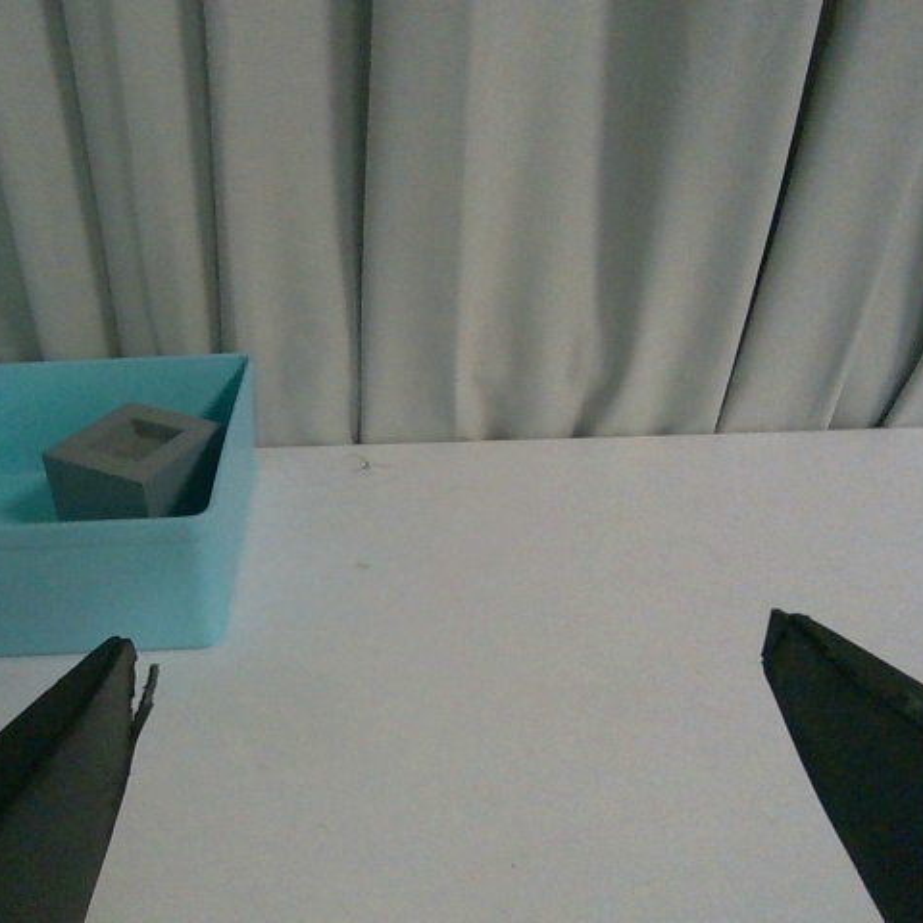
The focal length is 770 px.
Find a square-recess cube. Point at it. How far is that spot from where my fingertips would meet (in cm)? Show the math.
Where the fingertips would meet: at (420, 642), depth ≈ 10.0 cm
Square-recess cube: at (133, 466), depth ≈ 50.0 cm
Forward = object depth - fingertip depth = 50.0 - 10.0 = 40.0 cm
Right of the fingertips ≈ -15.6 cm
Down from the fingertips ≈ -2.5 cm
Straight-line distance = sqrt(forward^2 + right^2 + down^2) = sqrt(40.0^2 + (-15.6)^2 + (-2.5)^2) = 43.0 cm
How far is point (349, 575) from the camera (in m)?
0.53
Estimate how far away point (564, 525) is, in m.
0.58
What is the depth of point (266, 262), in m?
0.60
